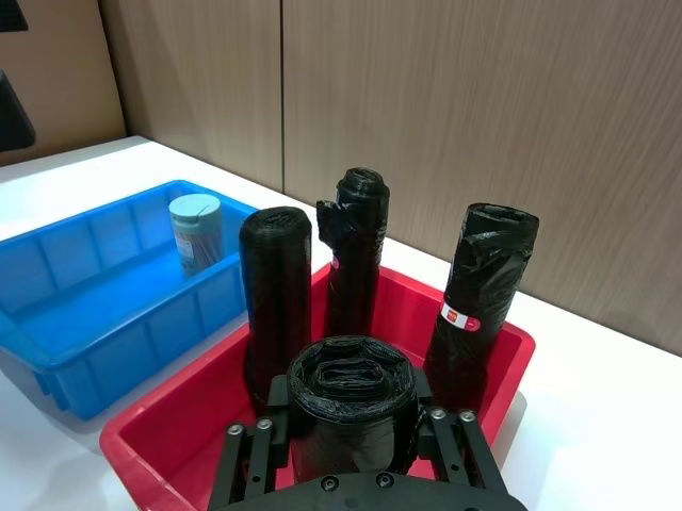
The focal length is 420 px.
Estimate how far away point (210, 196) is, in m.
0.431
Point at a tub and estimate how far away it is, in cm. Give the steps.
Position in the image: (195, 229)
Endpoints: (174, 238), (220, 229)
Apparent span = √((220 - 174)² + (238 - 229)²) = 47 px
Real span ≈ 4.6 cm
Depth = focal length × real span / apparent span = 420 × 4.6 / 47 = 41.1 cm
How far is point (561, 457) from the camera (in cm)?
31.1
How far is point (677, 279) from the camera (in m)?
0.378
